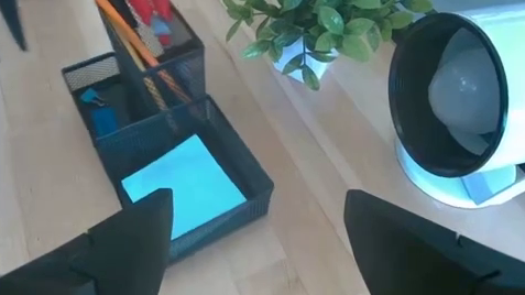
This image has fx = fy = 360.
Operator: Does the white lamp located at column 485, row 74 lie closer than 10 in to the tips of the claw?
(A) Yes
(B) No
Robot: A
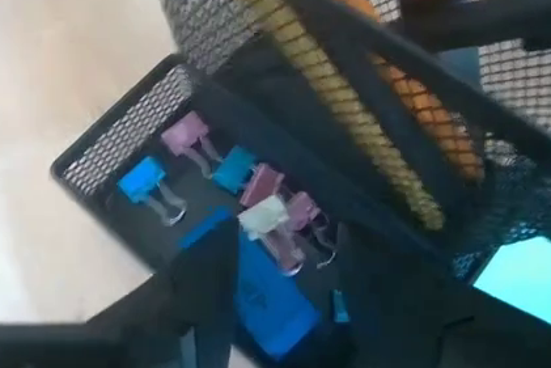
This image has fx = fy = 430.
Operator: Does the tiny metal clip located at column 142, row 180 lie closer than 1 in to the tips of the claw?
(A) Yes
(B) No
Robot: B
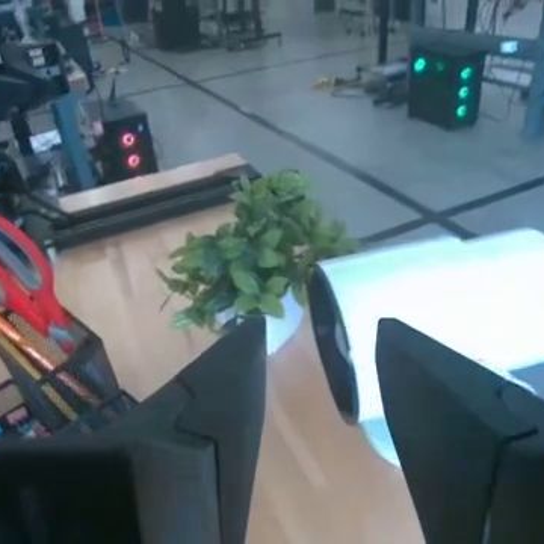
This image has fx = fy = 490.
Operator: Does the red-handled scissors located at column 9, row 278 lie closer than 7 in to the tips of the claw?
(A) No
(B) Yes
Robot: A
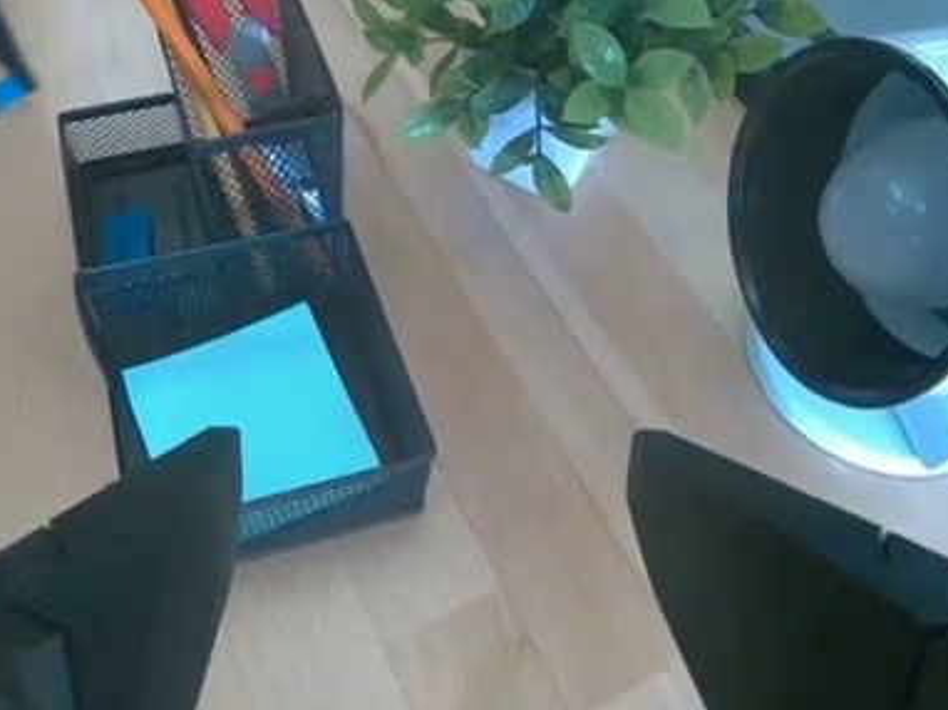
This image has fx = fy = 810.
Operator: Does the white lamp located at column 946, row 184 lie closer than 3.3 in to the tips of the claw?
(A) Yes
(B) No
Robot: B
